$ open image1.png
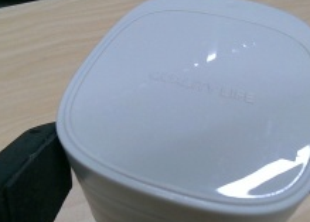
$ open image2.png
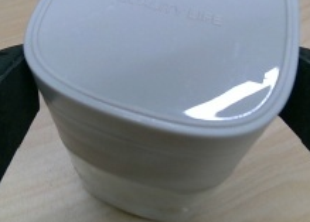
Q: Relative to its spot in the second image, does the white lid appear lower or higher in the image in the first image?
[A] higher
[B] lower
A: B
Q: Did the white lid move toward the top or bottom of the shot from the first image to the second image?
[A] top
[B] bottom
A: A
